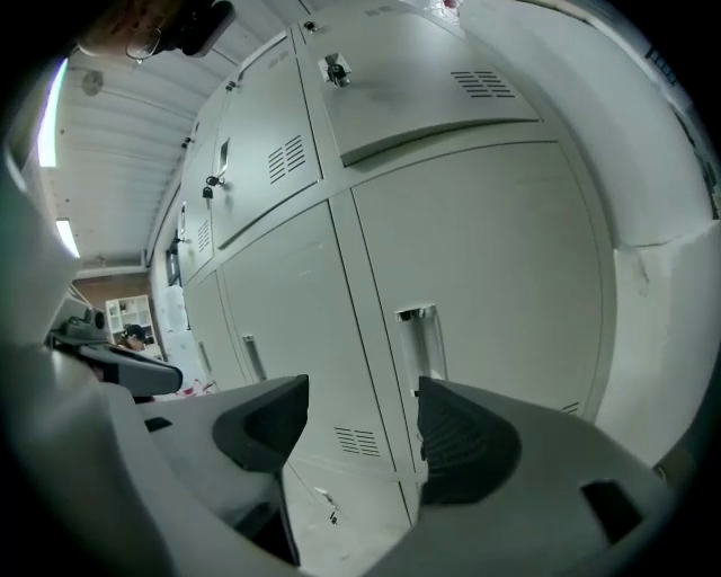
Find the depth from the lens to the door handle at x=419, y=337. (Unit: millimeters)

Roughly 171mm from the viewpoint.

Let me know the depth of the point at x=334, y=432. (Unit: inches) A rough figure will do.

About 9in.

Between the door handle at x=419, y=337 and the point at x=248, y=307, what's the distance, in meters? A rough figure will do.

approx 0.27m

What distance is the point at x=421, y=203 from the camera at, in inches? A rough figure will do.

Depth: 6in.

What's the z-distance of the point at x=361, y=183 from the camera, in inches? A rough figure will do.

Close to 7in.

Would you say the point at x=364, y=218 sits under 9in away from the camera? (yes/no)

Yes

